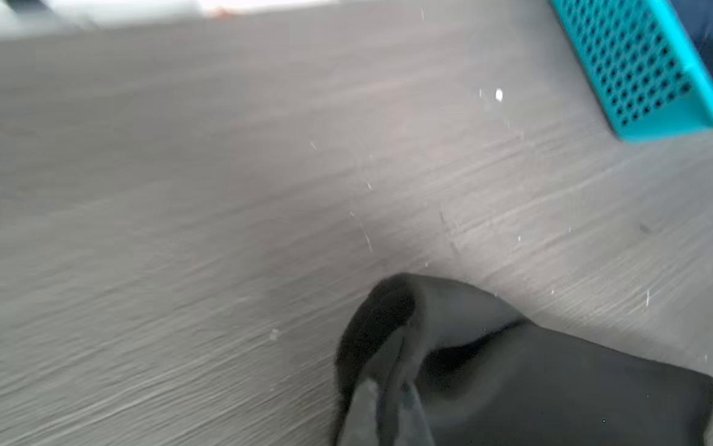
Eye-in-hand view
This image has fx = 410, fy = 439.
How much is the distance from the denim skirt at [705, 11] to the spot at [112, 128]? A rough figure will do. Reply in plain English.
Somewhere around 543 millimeters.
What's the camera depth reading for the denim skirt at [705, 11]? A rough figure will do. Reply in plain English.
The camera is 379 millimeters from the denim skirt at [705, 11].
How far is the spot at [499, 242] located from the spot at [512, 329]? A rough figure will do. Reply in plain English.
That's roughly 62 millimeters.
